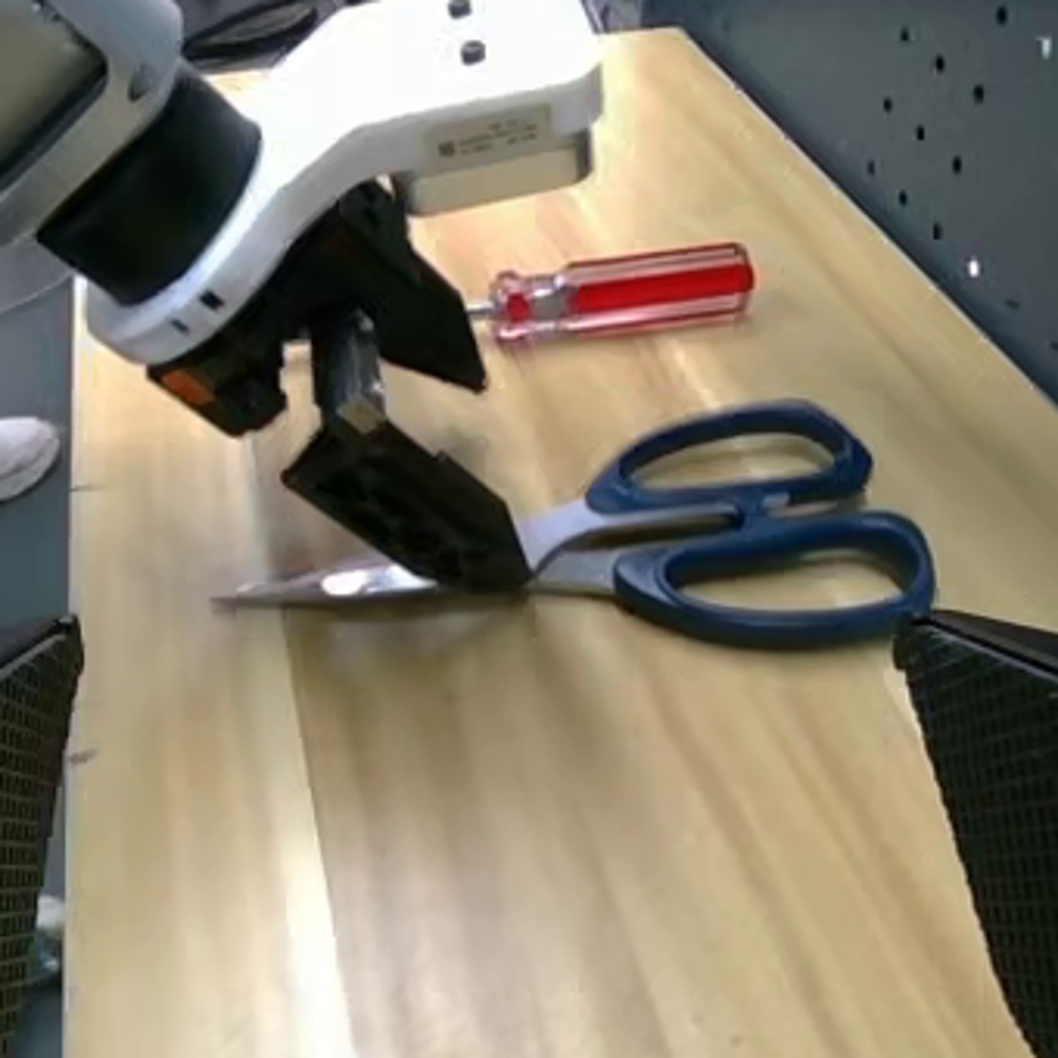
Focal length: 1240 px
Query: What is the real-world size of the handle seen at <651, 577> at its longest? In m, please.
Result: 0.08 metres.
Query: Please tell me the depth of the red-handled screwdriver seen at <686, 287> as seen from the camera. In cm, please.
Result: 40 centimetres.
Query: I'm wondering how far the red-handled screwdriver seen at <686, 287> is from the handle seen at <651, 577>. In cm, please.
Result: 13 centimetres.
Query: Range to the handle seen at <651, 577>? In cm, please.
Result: 31 centimetres.
